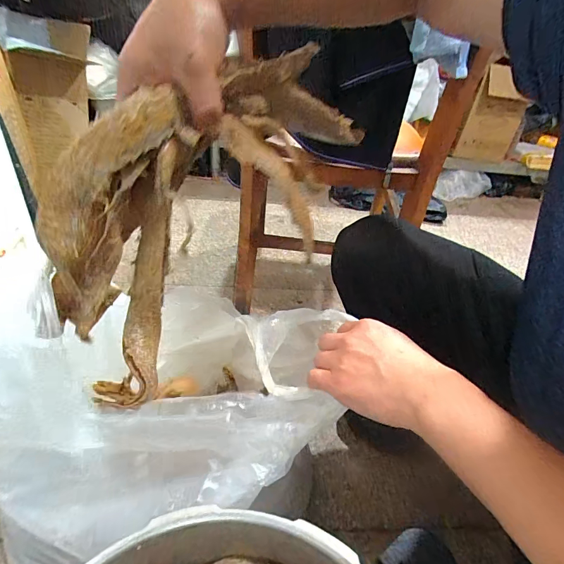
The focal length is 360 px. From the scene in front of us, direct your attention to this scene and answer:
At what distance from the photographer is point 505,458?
22.4cm

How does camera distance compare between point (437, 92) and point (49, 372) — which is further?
point (437, 92)

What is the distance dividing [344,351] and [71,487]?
34.4 centimetres

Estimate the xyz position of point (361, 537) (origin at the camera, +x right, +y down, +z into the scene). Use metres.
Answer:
(0.116, 0.373, 0.529)

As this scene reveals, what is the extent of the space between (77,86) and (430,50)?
1135 mm

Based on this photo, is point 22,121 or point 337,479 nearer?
point 337,479

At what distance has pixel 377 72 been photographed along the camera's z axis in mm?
581

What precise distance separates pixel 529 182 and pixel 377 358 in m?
1.976

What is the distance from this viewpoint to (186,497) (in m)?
0.378

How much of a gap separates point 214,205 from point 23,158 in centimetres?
61.7

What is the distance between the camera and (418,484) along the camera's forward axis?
1.914 ft

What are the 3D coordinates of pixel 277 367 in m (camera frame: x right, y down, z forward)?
(-0.006, 0.118, 0.502)

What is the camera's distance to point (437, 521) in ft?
1.761

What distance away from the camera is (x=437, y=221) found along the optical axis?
4.925 feet

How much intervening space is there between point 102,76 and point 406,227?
1.321m

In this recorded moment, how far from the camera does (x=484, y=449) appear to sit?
22.7 centimetres

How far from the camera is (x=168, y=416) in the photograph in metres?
0.329

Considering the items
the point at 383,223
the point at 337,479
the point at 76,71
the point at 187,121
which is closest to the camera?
the point at 187,121

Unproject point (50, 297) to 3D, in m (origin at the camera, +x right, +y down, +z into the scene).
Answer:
(-0.193, 0.013, 0.301)

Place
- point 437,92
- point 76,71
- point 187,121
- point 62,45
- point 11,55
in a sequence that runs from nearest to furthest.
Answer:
point 187,121
point 11,55
point 76,71
point 62,45
point 437,92

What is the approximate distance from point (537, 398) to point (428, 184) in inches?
18.17

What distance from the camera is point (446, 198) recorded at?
174.3cm
